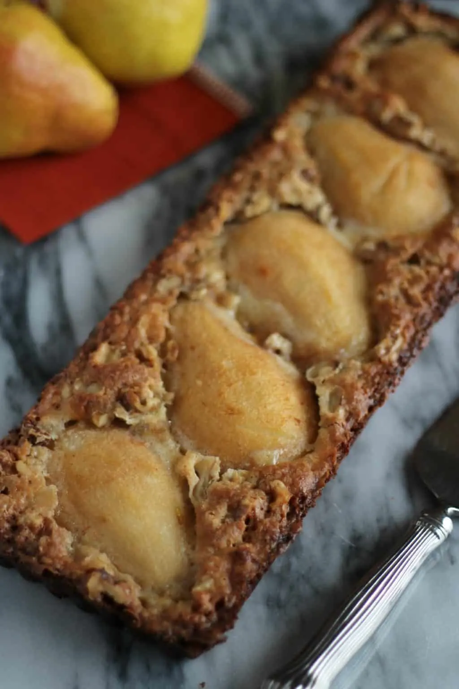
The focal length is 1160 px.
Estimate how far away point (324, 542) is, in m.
0.494
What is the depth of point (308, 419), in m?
0.475
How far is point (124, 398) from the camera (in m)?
0.468
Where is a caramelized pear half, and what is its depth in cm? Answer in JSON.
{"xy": [122, 504], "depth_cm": 44.1}
